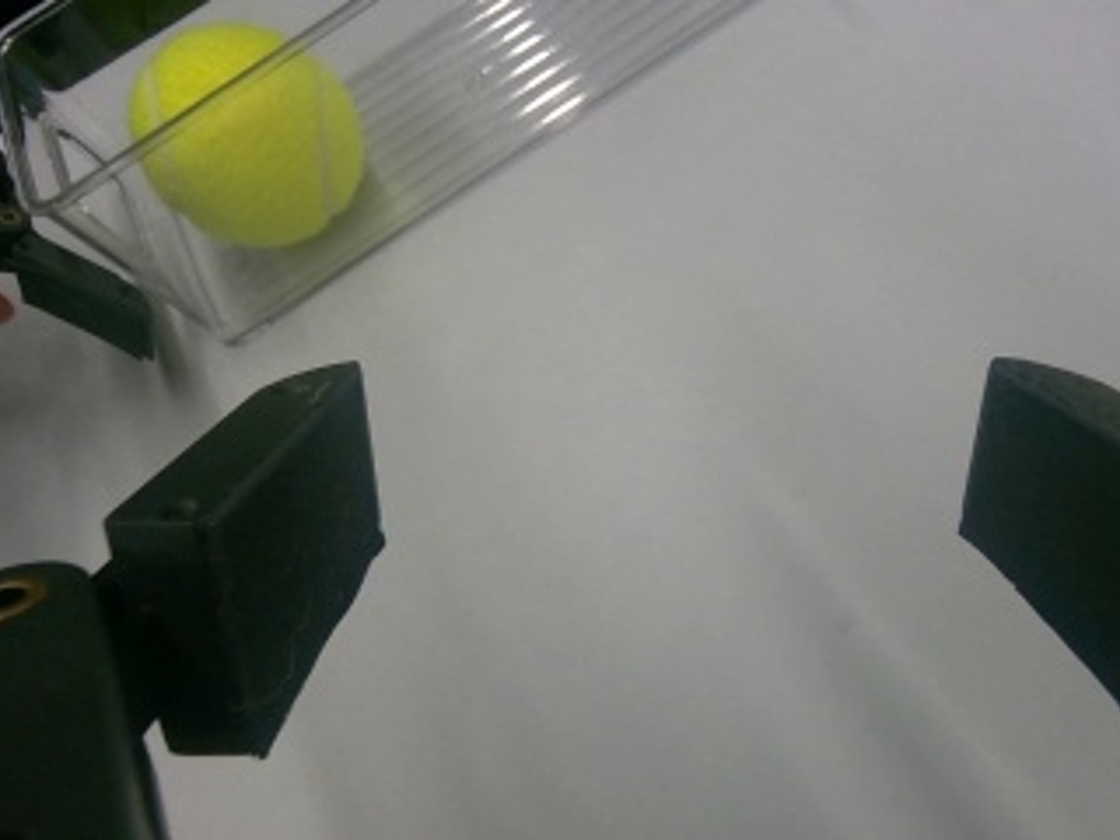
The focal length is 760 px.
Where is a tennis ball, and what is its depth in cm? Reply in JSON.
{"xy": [257, 169], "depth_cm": 22.5}
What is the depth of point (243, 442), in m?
0.077
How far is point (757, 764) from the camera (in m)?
0.163
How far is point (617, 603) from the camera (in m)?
0.186
